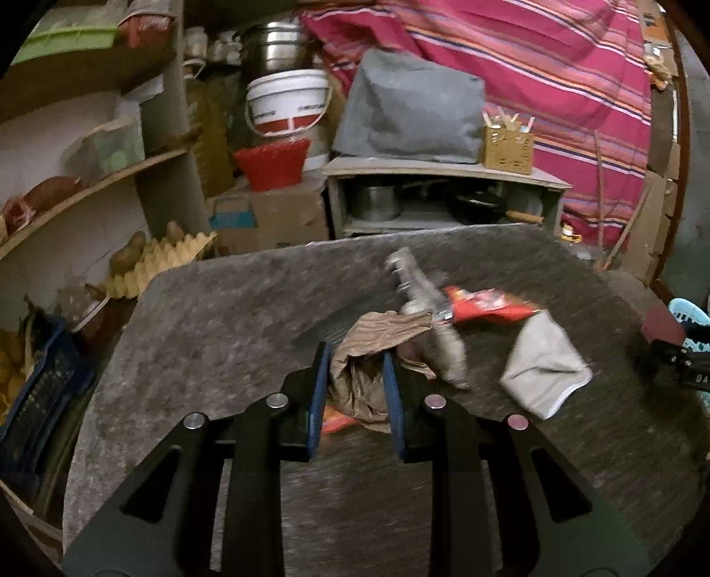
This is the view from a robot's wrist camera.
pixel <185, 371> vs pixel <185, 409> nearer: pixel <185, 409>
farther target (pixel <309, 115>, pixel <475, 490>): pixel <309, 115>
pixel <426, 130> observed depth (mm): 707
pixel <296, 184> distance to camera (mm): 733
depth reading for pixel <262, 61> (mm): 661
